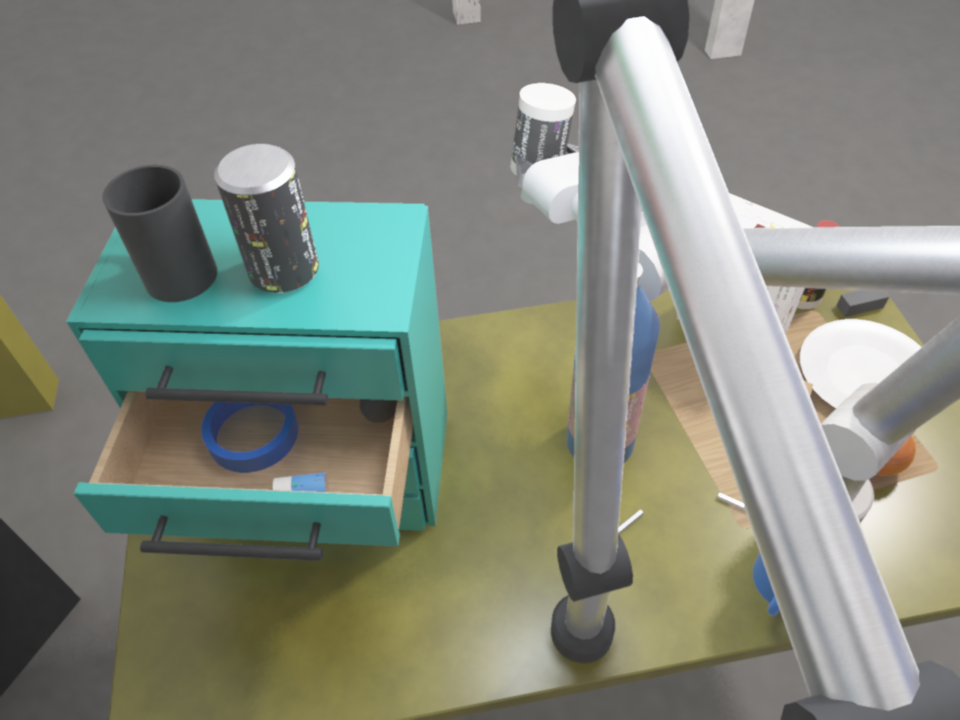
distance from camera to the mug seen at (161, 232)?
67.9 cm
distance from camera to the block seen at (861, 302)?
116.8 cm
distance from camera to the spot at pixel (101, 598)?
158.5 cm
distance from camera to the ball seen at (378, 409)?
82.9 cm
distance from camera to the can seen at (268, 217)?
67.0 cm
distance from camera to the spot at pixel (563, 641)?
85.7 cm
